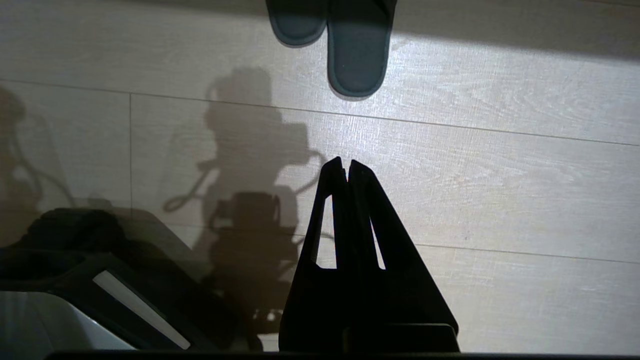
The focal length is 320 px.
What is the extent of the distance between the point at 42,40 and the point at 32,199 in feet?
0.780

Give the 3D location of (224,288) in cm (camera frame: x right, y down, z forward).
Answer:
(-16.4, 18.1, 53.8)

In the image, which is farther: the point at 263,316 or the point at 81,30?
the point at 263,316

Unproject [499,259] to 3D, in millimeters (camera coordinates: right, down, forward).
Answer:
(298, 133, 540)

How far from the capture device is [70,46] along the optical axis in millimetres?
453

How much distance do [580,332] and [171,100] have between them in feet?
2.628

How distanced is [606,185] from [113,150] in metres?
0.779

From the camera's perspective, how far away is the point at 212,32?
0.454 metres

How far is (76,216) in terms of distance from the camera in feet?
1.373

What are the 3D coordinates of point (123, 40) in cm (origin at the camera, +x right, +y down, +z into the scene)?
(-28.1, -19.8, 45.3)

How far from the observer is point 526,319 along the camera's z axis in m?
0.568

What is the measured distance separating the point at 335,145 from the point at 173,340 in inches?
12.72

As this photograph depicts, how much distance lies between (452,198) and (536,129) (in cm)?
16.5

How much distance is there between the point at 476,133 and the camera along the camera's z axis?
494 mm

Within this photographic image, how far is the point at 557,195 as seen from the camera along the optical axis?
1.702ft

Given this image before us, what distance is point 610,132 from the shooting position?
1.639 ft

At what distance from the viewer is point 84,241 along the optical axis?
409 mm

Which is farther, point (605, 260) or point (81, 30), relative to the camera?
point (605, 260)

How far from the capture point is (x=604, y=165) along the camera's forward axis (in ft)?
1.675

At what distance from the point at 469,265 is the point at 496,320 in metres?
0.123
